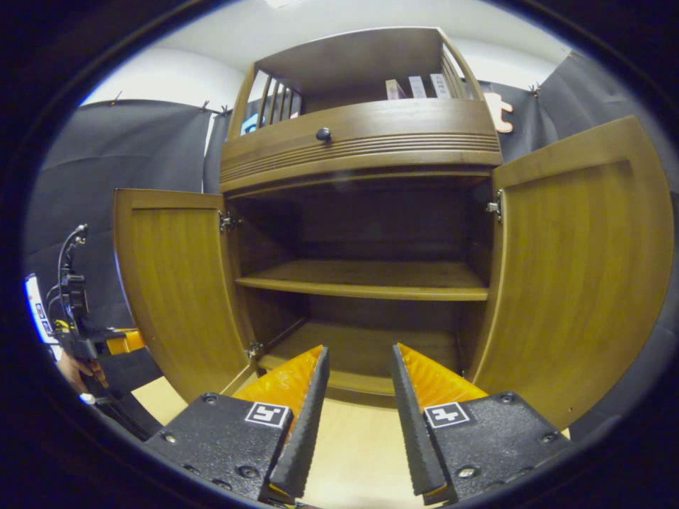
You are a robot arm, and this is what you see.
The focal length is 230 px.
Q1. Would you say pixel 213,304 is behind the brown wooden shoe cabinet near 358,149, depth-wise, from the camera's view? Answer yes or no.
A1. yes

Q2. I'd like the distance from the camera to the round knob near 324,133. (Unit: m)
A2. 0.33m

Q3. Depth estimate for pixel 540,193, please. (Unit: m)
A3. 0.15m

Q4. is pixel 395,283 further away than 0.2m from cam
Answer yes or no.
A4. yes

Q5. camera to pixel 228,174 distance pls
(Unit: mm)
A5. 428mm

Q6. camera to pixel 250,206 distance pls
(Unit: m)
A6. 0.54m

